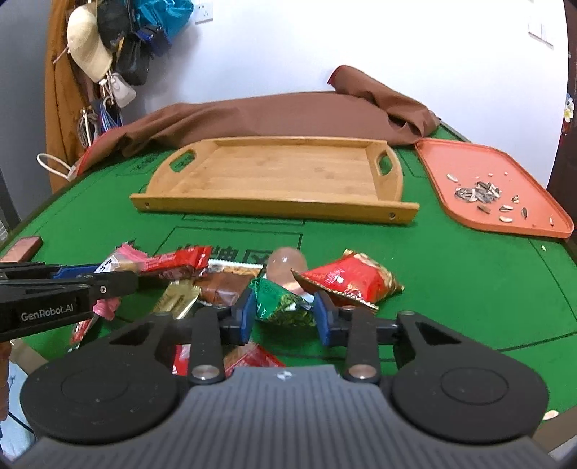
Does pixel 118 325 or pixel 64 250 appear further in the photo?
pixel 64 250

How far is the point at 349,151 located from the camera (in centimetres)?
47.0

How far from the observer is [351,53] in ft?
2.74

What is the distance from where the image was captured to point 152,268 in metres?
0.22

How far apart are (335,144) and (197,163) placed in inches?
10.21

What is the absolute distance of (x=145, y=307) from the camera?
0.21m

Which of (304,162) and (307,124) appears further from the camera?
(307,124)

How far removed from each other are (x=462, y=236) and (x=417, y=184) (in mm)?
136

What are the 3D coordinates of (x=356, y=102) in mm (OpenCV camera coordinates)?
(180, -316, 605)

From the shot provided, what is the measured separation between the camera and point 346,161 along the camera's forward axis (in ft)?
1.42

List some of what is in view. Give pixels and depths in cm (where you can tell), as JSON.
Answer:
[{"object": "brown cloth", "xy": [271, 115], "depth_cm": 56.0}, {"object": "phone", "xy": [21, 248]}, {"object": "bamboo tray", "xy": [273, 207], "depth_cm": 30.8}, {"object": "red packet", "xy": [351, 279], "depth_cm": 17.8}, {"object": "crumpled green packet", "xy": [277, 303], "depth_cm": 13.9}, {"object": "orange tray", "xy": [450, 154], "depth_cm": 47.2}]

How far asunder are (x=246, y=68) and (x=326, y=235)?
0.95 meters

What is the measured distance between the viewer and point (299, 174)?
394 mm

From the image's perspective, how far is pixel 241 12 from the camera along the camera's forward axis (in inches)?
31.44

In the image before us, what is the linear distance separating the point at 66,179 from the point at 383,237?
109.6 cm

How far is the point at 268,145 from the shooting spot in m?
0.52

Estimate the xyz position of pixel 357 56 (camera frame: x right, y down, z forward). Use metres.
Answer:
(0.276, -0.653, 0.836)
